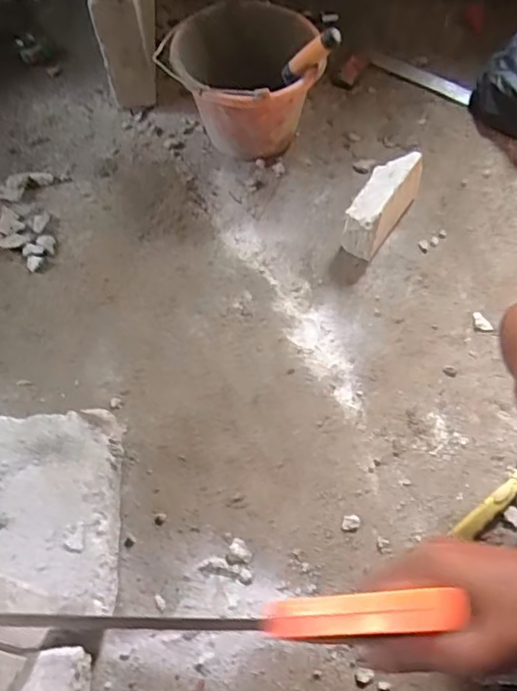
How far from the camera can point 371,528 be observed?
2.349ft

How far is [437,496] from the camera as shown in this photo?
73.2 cm

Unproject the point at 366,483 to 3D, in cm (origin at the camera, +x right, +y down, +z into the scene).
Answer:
(14.5, 18.6, 74.5)

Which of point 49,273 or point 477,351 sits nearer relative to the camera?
point 477,351

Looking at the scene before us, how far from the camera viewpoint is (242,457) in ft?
2.537

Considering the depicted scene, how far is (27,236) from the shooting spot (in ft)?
3.226

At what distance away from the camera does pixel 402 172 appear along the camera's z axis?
0.933m

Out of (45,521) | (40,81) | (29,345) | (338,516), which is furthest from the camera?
(40,81)

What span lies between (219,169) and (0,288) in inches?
16.81

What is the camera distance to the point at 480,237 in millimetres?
968

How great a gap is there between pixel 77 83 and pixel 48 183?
0.288 metres

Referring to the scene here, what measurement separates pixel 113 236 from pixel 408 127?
58.9cm

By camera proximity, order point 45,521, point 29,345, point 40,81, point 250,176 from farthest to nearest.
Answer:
point 40,81
point 250,176
point 29,345
point 45,521

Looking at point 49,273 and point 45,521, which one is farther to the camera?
point 49,273

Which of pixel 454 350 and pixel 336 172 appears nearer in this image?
pixel 454 350

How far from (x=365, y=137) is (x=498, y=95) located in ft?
0.858

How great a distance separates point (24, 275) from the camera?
94.6cm

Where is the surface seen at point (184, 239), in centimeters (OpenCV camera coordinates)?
(-12.3, -17.8, 97.4)

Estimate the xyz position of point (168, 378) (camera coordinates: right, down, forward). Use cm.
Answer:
(-13.2, 5.0, 84.4)

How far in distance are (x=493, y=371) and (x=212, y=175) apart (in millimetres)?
595

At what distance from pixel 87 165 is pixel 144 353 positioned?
419 mm

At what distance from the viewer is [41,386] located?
84.3 centimetres

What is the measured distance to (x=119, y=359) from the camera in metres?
0.857
